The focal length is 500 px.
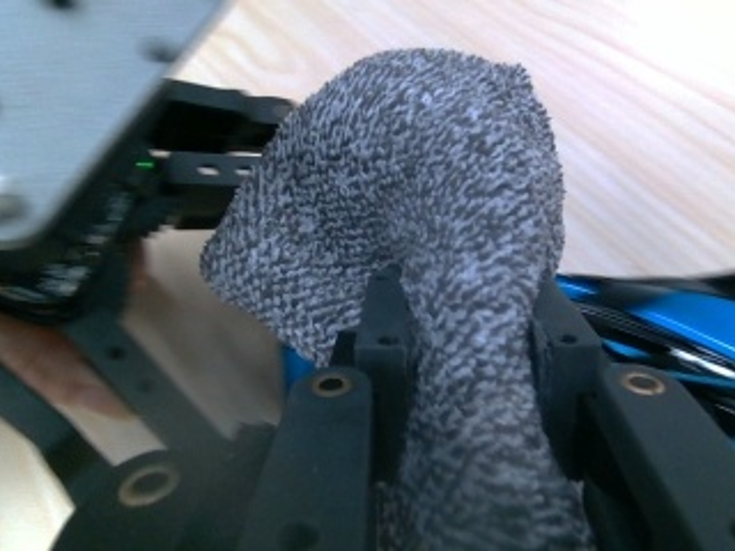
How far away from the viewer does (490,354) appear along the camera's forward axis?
2.65 inches

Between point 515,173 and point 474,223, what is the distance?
11 mm

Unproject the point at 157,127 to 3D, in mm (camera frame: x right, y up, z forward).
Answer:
(-58, 41, 143)

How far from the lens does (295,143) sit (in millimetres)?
94

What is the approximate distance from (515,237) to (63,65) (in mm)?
75

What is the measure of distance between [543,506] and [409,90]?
6.6 centimetres

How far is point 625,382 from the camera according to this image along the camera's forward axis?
6.4 centimetres

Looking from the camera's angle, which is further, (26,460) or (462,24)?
(462,24)

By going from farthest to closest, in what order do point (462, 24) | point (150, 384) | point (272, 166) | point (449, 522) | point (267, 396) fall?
point (462, 24), point (267, 396), point (150, 384), point (272, 166), point (449, 522)

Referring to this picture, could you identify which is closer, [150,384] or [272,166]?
[272,166]

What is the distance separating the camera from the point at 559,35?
22.6 centimetres

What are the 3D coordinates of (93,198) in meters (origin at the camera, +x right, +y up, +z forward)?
(-0.062, 0.018, 0.120)

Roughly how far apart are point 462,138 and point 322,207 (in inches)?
1.15

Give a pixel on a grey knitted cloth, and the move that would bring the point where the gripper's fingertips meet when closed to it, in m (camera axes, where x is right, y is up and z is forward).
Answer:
(421, 216), offset (-0.010, 0.016, -0.029)

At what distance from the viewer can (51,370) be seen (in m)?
0.12

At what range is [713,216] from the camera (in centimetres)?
16.9

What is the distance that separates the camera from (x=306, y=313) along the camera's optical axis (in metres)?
0.10

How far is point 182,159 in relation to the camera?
14.0 cm
